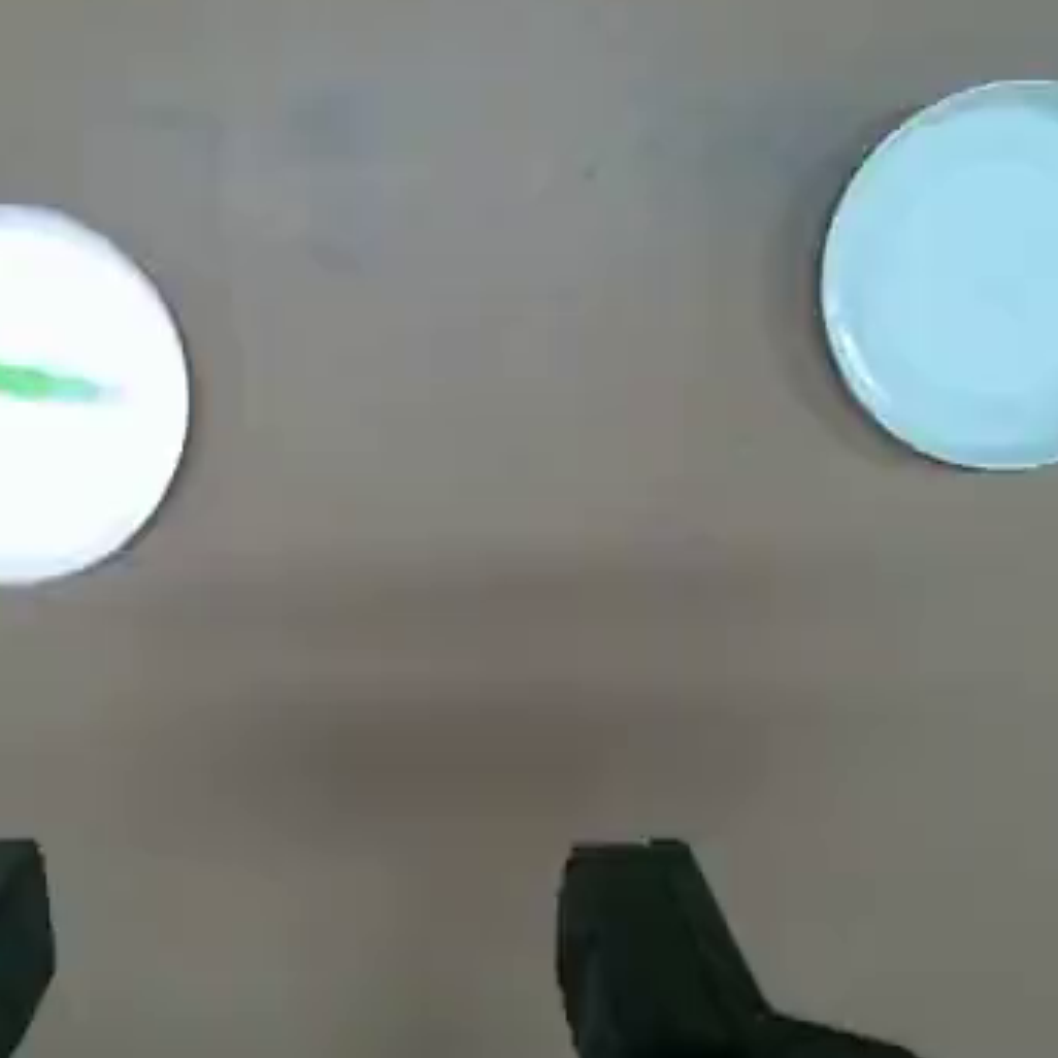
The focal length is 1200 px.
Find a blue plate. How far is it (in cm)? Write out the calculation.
Location: (1016, 267)
Endpoints: (1016, 81), (1016, 468)
Apparent size = 468 − 81 = 387 px
Real size ≈ 18.5 cm
Distance from the camera = focal length × real size ÷ apparent size = 1200 × 18.5 ÷ 387 = 57.4 cm
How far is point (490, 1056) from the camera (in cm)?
64.6
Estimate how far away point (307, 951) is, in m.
0.640
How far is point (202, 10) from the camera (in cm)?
57.9
